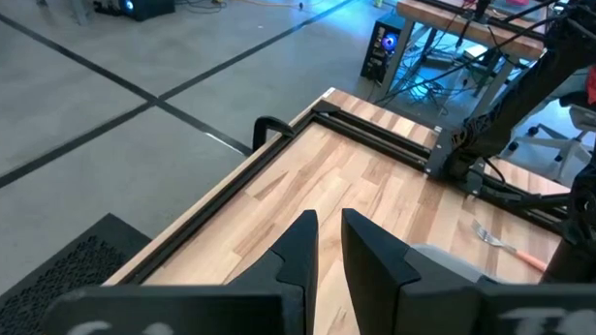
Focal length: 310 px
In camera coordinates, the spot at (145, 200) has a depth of 162 cm.
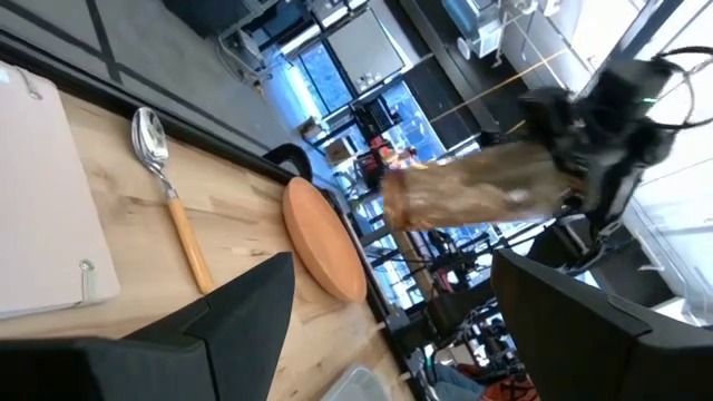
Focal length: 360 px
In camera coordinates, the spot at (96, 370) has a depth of 4 cm.
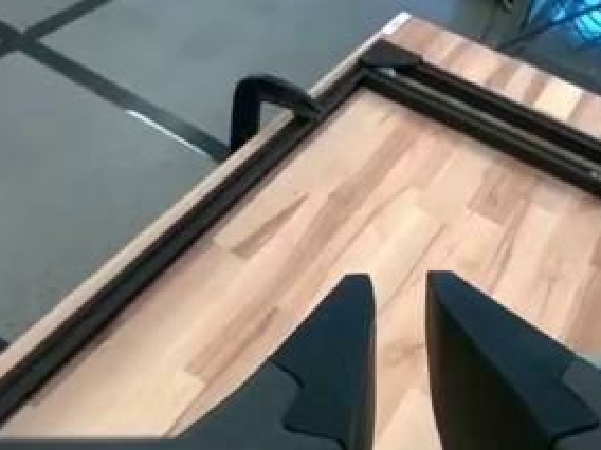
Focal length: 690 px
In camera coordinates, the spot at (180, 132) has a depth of 203 cm.
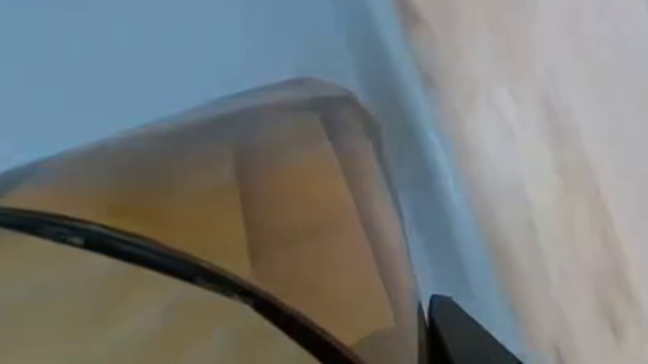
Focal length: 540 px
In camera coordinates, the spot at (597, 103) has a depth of 22 cm.
